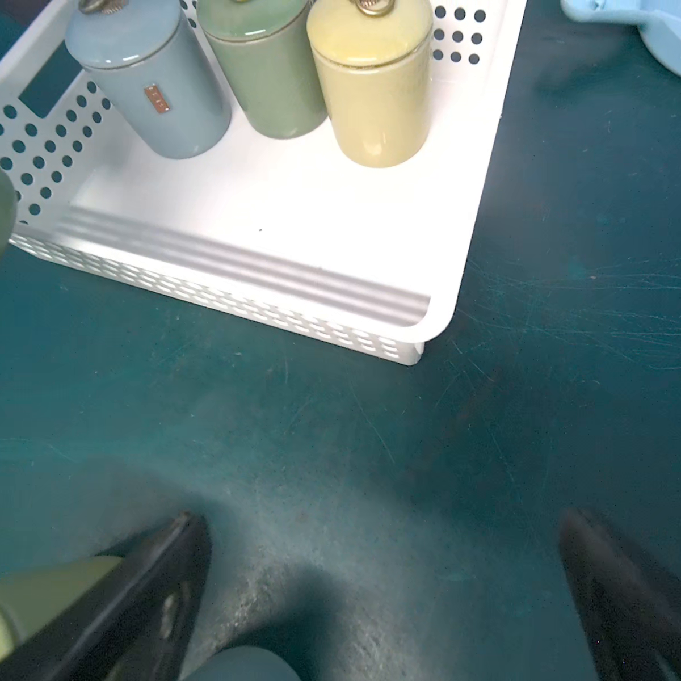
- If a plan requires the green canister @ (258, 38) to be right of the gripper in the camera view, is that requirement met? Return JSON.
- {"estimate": "no"}
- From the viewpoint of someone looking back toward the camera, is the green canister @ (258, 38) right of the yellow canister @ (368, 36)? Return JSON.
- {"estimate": "yes"}
